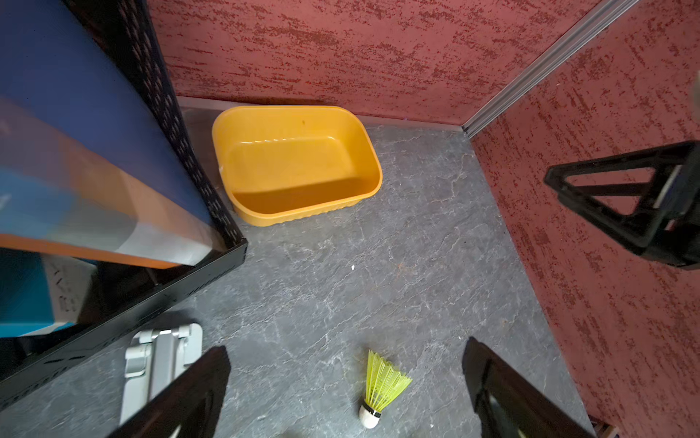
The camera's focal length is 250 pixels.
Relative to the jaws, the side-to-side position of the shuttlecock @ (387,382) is 5.3 cm right.
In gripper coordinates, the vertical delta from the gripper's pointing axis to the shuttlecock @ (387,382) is 23.2 cm down.
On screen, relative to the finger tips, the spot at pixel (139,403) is lower.
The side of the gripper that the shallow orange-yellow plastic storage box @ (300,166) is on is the left.
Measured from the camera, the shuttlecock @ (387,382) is 31.6 cm away.
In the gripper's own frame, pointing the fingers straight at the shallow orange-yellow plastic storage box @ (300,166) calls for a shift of 8.1 cm left and 3.3 cm down.
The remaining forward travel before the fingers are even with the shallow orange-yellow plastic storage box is 36.0 cm.
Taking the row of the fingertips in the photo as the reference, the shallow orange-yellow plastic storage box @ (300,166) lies above it.
